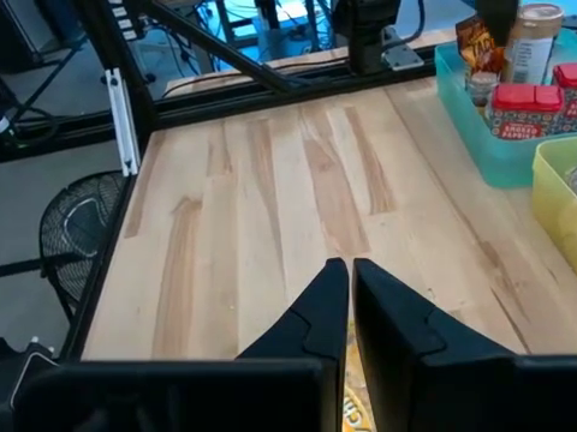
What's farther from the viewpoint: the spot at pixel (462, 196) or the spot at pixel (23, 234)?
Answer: spot at pixel (23, 234)
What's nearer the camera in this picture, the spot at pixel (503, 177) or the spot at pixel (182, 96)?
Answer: spot at pixel (503, 177)
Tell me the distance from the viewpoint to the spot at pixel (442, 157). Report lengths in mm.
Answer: 461
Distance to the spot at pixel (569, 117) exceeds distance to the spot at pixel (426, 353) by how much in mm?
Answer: 351
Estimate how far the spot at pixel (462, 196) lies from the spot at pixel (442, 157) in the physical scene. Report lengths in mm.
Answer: 72
